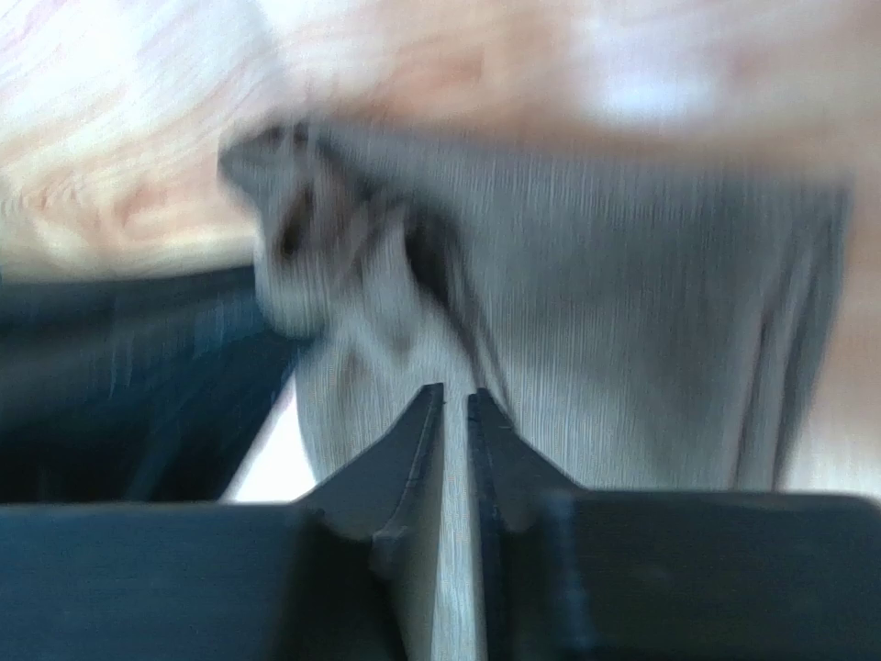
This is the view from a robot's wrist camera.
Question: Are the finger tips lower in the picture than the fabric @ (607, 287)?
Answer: yes

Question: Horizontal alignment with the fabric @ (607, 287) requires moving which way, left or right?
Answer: right

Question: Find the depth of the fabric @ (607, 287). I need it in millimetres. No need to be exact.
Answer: 132 mm

